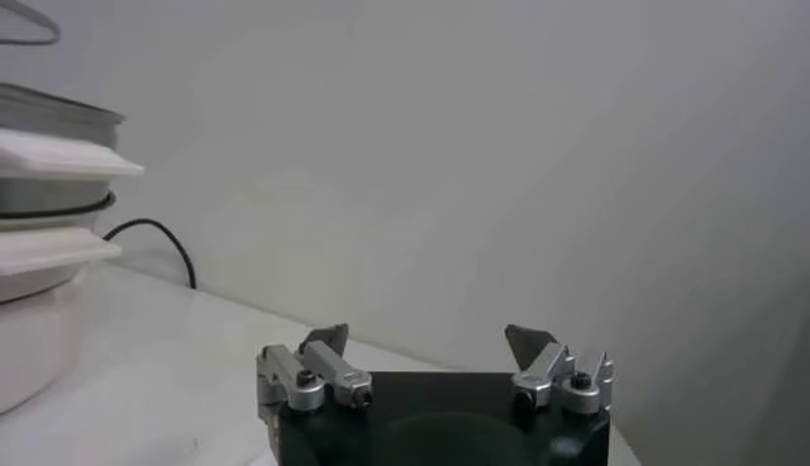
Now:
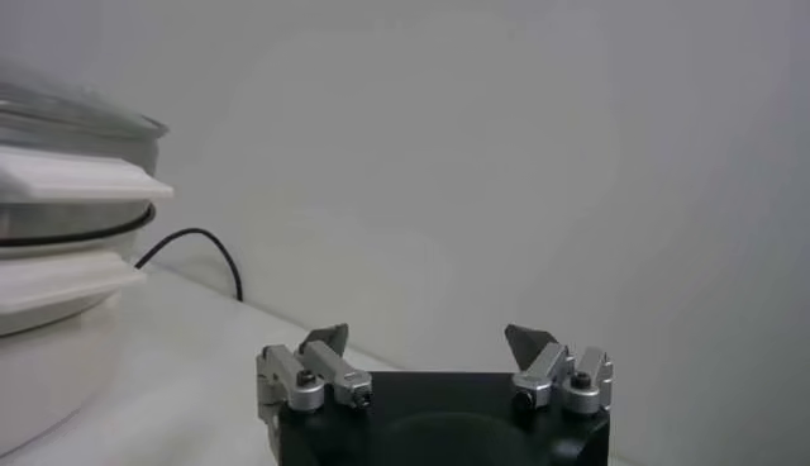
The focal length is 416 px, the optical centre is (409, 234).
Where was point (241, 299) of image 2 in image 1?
[195, 287]
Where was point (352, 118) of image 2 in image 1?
[298, 109]
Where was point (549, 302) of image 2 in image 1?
[483, 267]
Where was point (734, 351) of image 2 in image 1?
[630, 297]
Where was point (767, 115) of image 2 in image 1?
[645, 104]
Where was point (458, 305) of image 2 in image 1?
[404, 277]
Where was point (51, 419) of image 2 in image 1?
[29, 389]
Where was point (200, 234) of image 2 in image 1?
[150, 225]
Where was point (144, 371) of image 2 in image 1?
[109, 351]
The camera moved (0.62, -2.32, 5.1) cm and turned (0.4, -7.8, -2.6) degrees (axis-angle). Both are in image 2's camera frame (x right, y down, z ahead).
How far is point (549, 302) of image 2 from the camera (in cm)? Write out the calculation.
In image 1: (483, 267)
Lens distortion: small
With the camera's turn undone = (483, 267) rotated by (-0.4, 7.8, 2.6) degrees = (542, 276)
Shift in y = 276 - 302 = -26 px
Pixels from centre = 276 - 234 = 42 px
Depth = (focal length * move down - pixels from centre * move ahead) / shift = (416 * (-2.32) - 42 * 5.1) / (-26) = (-965.12 - 214.2) / (-26) = -1179.32 / (-26) = 45.4 cm
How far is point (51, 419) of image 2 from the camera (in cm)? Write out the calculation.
In image 1: (29, 389)
Lens distortion: small
With the camera's turn undone = (29, 389) rotated by (-0.4, 7.8, 2.6) degrees = (115, 362)
Shift in x = 115 - 51 = 64 px
Pixels from centre = 115 - 409 = -294 px
Depth = (focal length * move right - pixels from centre * move ahead) / shift = (416 * 0.62 - (-294) * 5.1) / 64 = (257.92 - (-1499.4)) / 64 = 1757.32 / 64 = 27.5 cm
